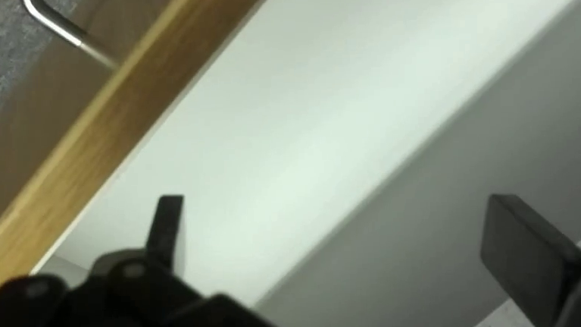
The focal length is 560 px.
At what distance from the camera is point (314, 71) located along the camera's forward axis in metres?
0.293

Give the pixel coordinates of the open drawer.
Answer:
(79, 172)

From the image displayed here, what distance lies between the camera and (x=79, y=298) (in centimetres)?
11.0

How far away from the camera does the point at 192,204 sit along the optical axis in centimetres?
31.7

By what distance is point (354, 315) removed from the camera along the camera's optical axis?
1.254 feet

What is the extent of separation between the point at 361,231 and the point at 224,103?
0.429 ft

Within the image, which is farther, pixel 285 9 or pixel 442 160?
pixel 442 160

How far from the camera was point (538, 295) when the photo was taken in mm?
141

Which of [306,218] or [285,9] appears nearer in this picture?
[285,9]

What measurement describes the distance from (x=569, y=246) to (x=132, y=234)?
0.775ft

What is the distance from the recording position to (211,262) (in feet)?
1.131

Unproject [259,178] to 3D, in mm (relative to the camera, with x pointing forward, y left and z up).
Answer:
(321, 18, -9)

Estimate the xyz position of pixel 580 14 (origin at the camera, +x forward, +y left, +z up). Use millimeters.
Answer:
(319, -155, 81)

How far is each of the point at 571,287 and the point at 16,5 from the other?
3.246 feet

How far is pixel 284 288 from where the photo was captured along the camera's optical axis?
37.2 cm

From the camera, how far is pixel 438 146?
343 millimetres

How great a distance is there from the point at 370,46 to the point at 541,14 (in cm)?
9.5
